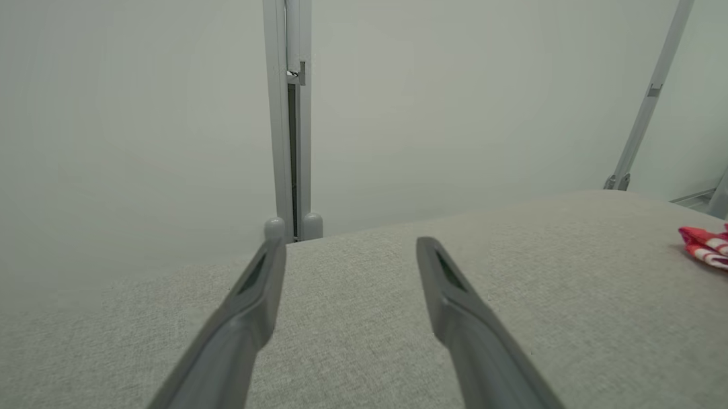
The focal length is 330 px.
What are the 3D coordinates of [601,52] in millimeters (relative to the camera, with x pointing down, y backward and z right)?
(-373, -810, 583)

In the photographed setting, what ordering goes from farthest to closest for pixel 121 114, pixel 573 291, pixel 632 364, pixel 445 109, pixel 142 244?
1. pixel 445 109
2. pixel 142 244
3. pixel 121 114
4. pixel 573 291
5. pixel 632 364

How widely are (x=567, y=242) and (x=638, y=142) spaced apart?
0.950 metres

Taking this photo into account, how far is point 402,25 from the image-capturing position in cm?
57.9

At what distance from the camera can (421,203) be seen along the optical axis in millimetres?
757

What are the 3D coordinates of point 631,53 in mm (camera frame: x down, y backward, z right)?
(-394, -853, 694)

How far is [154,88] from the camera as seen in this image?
46.0cm

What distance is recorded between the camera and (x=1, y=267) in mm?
447

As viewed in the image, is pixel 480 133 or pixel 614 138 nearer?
pixel 480 133

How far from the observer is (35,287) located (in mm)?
476

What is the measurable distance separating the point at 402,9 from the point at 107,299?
0.581 meters

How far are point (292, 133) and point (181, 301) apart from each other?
1.379 ft

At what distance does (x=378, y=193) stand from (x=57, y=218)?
1.763ft

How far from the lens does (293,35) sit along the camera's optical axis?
51.7 centimetres

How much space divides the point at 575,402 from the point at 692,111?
1370 millimetres

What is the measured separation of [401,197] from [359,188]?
0.354ft

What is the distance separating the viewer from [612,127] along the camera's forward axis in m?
0.941

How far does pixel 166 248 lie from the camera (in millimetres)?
548

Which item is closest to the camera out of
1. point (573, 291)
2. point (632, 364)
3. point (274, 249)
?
point (274, 249)

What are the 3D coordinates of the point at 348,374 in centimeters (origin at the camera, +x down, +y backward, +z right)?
(8.8, -16.4, -0.8)

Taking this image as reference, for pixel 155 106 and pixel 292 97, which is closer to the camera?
pixel 155 106

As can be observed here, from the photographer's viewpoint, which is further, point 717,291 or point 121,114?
point 121,114

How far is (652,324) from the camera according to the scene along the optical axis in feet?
0.692
